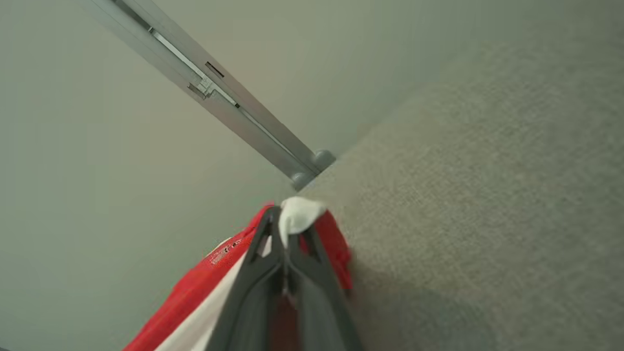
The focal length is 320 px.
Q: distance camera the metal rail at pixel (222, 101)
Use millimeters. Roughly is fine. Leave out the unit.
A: 541
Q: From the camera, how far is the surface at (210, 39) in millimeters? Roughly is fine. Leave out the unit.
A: 489
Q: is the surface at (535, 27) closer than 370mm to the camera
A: yes
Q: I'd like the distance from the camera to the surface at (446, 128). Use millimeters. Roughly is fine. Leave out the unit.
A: 214
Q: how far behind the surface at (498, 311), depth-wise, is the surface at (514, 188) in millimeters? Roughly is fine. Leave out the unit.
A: 31
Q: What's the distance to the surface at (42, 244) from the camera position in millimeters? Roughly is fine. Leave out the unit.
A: 599
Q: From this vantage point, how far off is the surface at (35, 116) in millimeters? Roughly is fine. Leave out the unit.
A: 480
